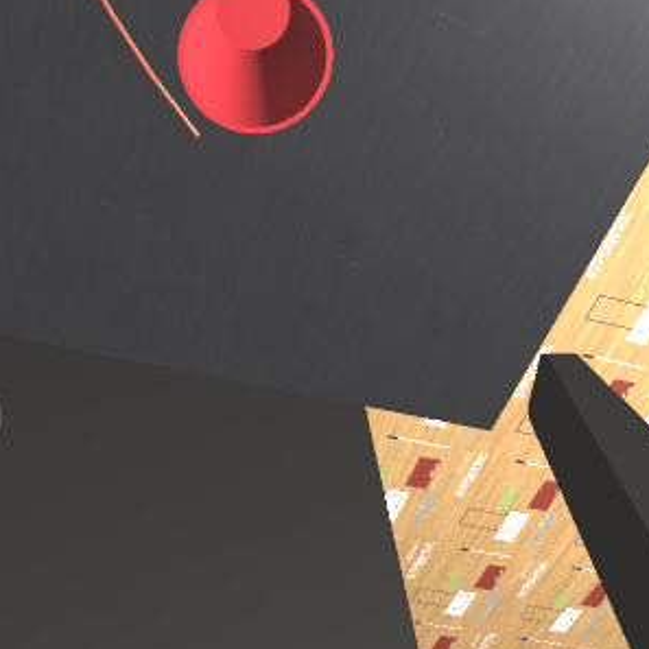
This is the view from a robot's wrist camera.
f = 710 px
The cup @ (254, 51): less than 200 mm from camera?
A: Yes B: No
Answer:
B
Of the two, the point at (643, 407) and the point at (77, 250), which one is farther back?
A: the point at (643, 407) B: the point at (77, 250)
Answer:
A
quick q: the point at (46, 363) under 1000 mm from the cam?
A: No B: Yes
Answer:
B
